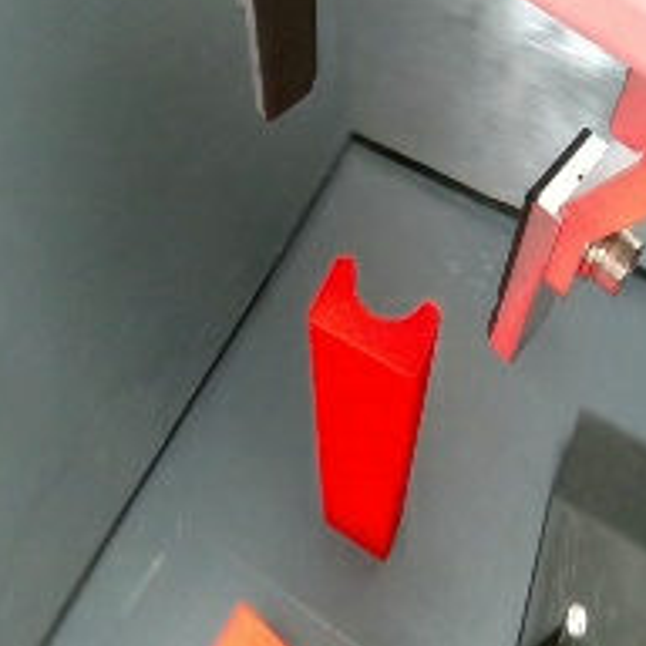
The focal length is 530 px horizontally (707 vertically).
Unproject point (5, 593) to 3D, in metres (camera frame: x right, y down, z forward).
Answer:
(-0.150, 0.096, 0.259)

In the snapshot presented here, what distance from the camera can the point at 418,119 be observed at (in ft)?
1.31

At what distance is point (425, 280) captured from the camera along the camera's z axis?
14.37 inches

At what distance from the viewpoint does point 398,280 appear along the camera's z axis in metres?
0.37

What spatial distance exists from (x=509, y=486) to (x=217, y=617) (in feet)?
0.56

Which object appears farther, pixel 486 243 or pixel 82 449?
pixel 486 243

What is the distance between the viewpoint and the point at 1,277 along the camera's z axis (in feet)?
0.86

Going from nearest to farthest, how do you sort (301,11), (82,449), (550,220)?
(550,220) < (301,11) < (82,449)

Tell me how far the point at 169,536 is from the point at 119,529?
2.8 centimetres

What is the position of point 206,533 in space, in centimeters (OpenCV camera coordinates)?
(-6.3, 8.7, 29.6)

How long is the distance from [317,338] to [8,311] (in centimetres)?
17.6

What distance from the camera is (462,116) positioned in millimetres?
386

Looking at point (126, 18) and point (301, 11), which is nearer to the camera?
point (301, 11)

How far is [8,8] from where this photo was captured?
27.0 centimetres

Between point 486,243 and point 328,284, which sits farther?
point 486,243

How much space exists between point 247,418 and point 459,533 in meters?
0.13

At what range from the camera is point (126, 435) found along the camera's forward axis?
297 mm

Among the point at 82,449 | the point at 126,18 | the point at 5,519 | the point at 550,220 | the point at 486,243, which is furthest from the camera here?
the point at 486,243

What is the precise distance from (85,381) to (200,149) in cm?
12.6

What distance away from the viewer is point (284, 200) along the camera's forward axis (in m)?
0.37

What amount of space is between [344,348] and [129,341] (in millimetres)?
174

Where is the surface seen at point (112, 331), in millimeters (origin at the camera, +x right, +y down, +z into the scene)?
(-115, 3, 296)

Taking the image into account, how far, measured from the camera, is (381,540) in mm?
266
